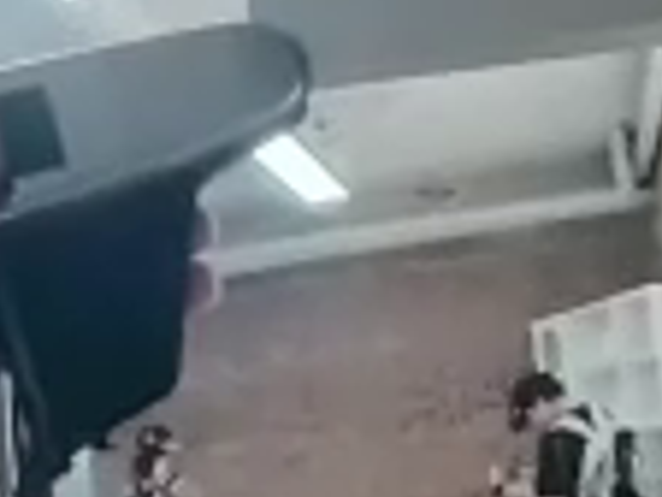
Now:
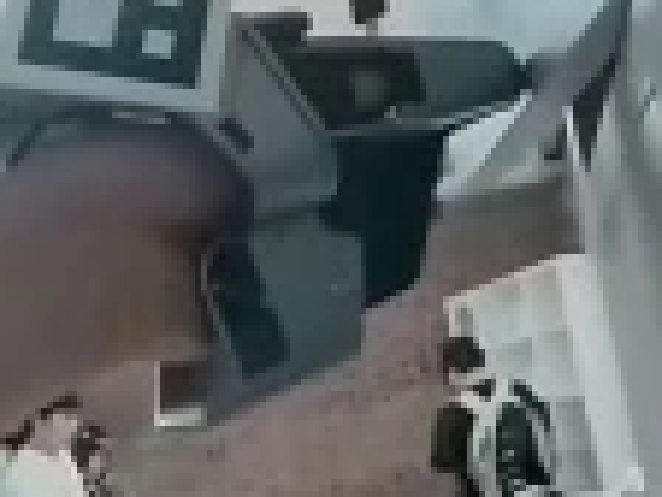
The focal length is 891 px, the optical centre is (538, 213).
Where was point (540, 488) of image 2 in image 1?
out of view
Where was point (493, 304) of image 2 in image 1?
[581, 330]
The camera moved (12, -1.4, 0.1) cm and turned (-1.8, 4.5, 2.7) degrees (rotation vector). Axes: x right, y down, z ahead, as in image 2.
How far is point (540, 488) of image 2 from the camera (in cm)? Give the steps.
Same point in image 1: out of view, so can't triangulate
Depth by eye ≈ 347.5 cm
